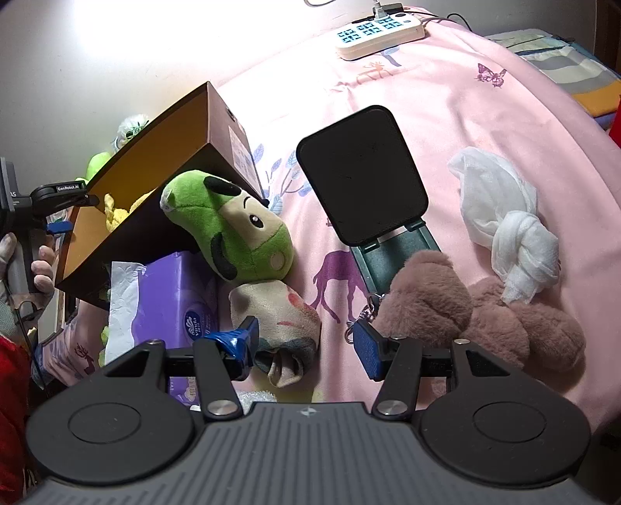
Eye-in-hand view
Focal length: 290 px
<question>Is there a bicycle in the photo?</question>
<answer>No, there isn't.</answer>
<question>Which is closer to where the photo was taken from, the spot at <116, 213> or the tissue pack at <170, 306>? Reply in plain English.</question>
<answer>Of the spot at <116, 213> and the tissue pack at <170, 306>, the one in front from the camera's view is the tissue pack.</answer>
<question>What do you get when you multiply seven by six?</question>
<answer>Seven times six is forty-two.</answer>
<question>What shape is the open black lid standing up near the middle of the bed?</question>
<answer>It is a rectangle with rounded corners.</answer>
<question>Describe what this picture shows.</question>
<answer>Plush toys, a tipped-over box, a purple pack and other items lie on a pink patterned sheet, with dark gripper jaws in the foreground.</answer>
